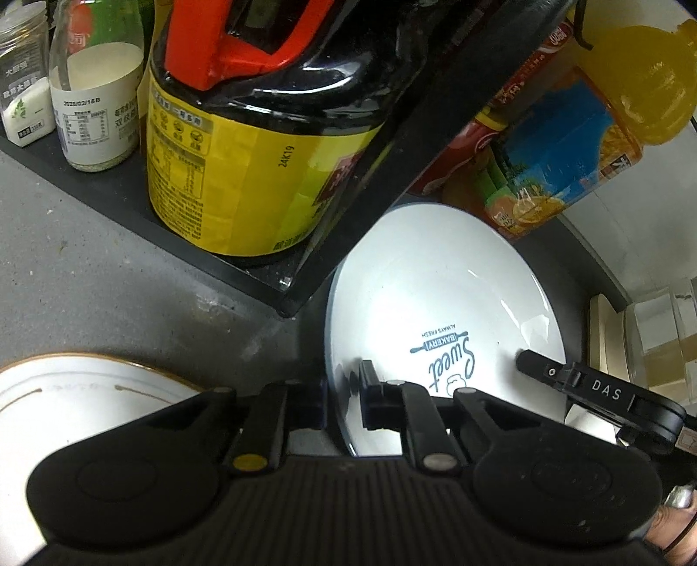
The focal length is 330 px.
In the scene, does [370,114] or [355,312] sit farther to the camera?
[355,312]

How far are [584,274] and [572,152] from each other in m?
0.243

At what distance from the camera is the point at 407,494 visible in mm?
49

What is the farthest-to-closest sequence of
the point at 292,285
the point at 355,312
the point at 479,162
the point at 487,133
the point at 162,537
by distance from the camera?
the point at 479,162, the point at 487,133, the point at 355,312, the point at 292,285, the point at 162,537

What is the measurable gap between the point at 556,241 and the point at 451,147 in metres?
0.200

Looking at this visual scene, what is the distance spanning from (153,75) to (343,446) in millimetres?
179

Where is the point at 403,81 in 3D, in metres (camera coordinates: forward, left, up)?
(0.077, -0.017, 0.060)

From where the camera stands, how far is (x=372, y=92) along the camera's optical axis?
79 millimetres

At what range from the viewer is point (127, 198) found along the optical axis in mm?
132

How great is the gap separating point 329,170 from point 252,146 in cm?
3.0

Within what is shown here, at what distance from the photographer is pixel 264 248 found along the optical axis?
135mm

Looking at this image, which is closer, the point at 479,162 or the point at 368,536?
the point at 368,536

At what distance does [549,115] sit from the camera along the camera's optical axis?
154 millimetres

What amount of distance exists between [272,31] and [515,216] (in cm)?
20.6

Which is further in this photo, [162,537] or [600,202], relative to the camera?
[600,202]

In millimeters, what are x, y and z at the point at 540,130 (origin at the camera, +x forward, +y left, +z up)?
(163, -129, 105)

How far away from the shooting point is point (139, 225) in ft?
0.445

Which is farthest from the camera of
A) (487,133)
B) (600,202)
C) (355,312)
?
(600,202)

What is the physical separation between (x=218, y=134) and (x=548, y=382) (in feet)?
0.718

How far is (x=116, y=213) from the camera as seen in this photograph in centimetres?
13.4

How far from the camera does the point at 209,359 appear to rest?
0.142m

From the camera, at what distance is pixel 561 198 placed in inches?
7.14

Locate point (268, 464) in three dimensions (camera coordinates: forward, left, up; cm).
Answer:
(5.7, 1.5, -3.5)
